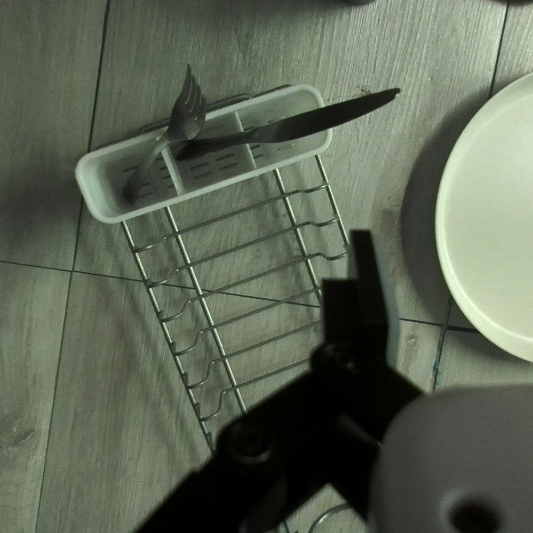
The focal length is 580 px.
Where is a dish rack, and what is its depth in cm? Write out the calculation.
Location: (219, 256)
Edge pixels: (150, 301), (337, 208)
Span in the image = √((337 - 150)² + (301 - 208)²) = 209 px
True span ≈ 16.9 cm
Depth = focal length × true span / span in the image = 580 × 16.9 / 209 = 46.9 cm
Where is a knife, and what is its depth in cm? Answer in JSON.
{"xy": [329, 116], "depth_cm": 26.6}
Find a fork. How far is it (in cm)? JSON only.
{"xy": [187, 122], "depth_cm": 32.2}
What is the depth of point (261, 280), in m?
0.470
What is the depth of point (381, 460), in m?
0.076
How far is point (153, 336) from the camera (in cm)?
46.5
